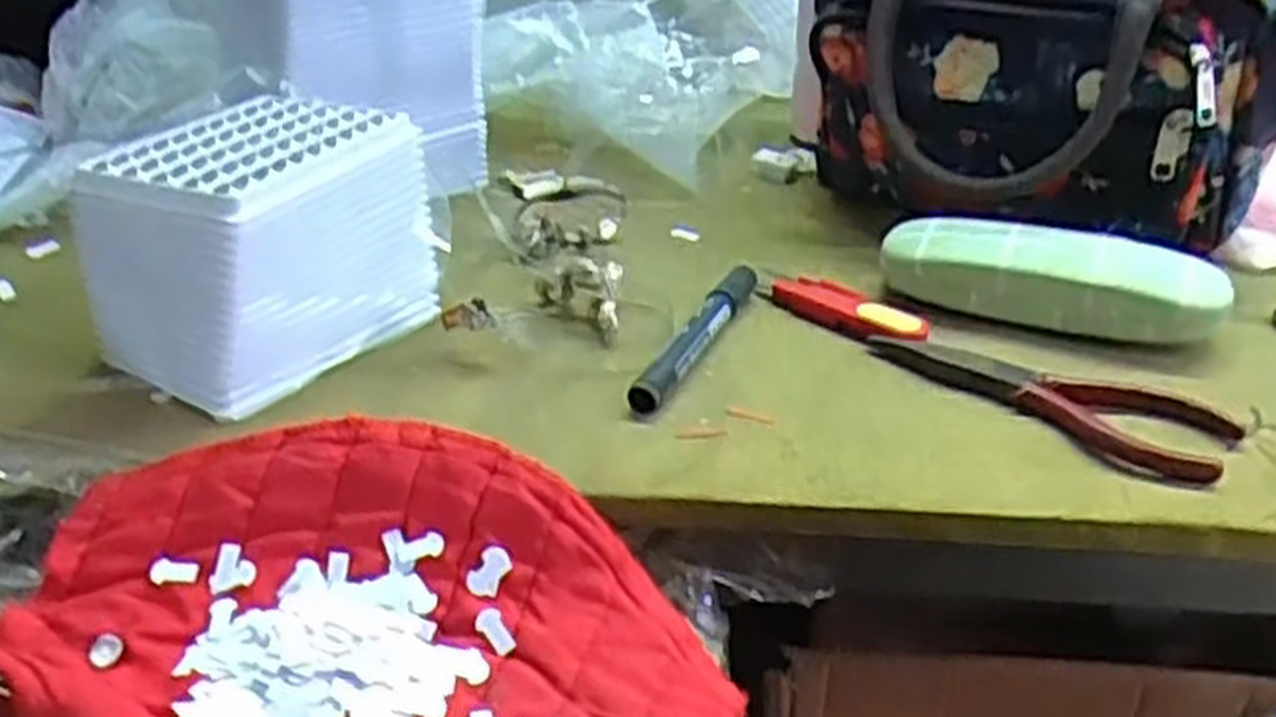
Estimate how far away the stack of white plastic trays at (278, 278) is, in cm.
53.1
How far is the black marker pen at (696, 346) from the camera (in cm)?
54.1
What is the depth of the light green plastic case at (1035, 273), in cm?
55.3
